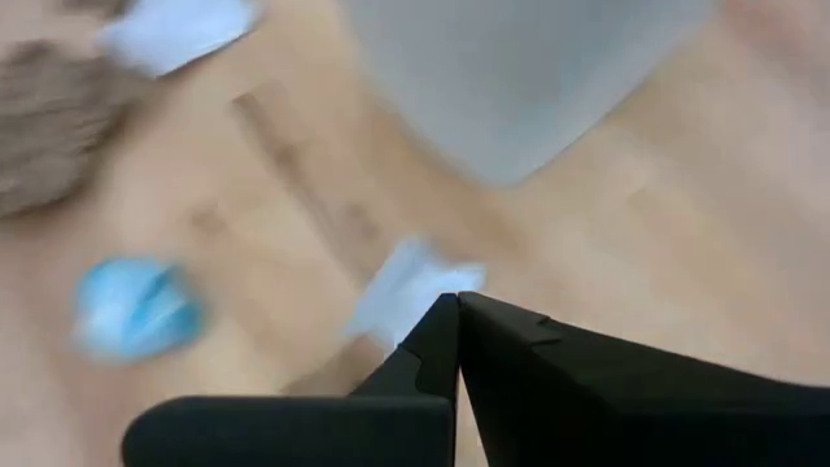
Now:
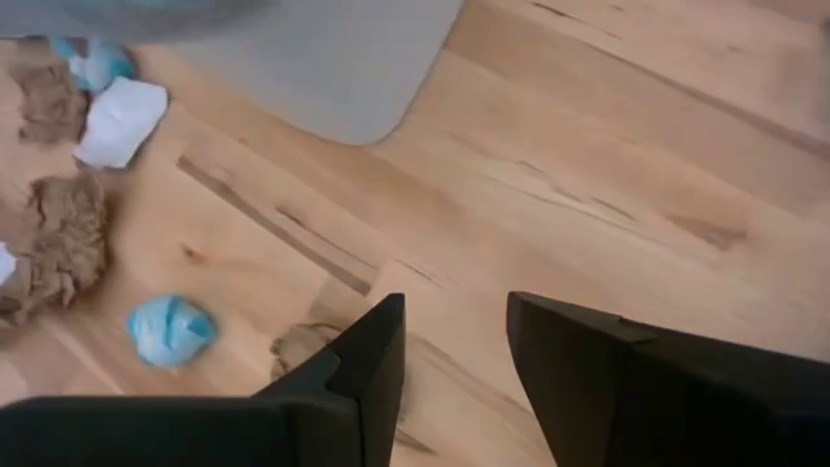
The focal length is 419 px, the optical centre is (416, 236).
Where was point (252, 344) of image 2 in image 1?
[242, 366]
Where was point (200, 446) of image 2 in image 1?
on the gripper
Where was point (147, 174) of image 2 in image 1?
[187, 97]
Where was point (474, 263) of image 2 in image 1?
hidden
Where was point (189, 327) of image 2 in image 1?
[172, 317]
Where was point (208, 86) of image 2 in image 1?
[309, 31]
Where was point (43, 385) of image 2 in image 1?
out of view
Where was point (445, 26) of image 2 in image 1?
[617, 93]
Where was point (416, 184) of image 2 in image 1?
[527, 254]
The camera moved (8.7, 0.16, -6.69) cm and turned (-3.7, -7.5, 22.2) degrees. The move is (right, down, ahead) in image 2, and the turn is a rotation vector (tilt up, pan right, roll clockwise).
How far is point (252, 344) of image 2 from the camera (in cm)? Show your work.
Same point in image 1: (242, 366)
Lens distortion: small
With the camera's turn undone = (242, 366) rotated by (3.7, 7.5, -22.2) degrees = (357, 376)
Shift in x = 357 − 252 = 105 px
Pixels from centre = 357 − 416 = -59 px
Depth = (focal length × move right − pixels from centre × move ahead) / shift = (419 × 8.7 − (-59) × (-6.69)) / 105 = (3645.3 − 394.71) / 105 = 3250.59 / 105 = 31.0 cm
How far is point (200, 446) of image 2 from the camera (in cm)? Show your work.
Same point in image 1: it moves with the camera, so can't triangulate
Estimated depth ≈ 3.6 cm
